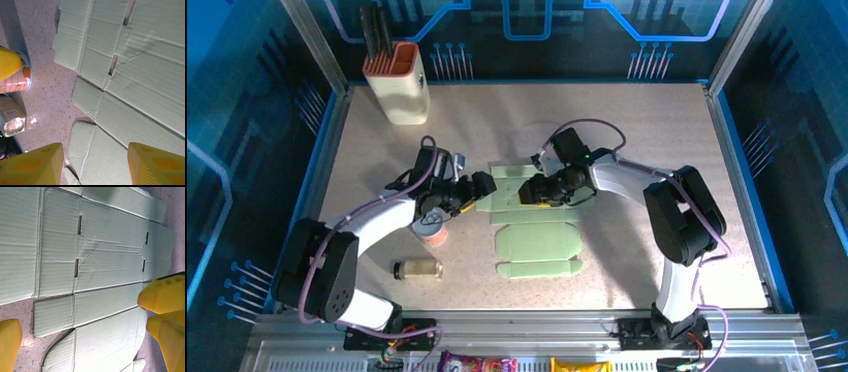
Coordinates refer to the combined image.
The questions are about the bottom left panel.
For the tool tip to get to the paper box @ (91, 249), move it 0.1 inches to the right, 0.0 inches up and 4.6 inches forward.
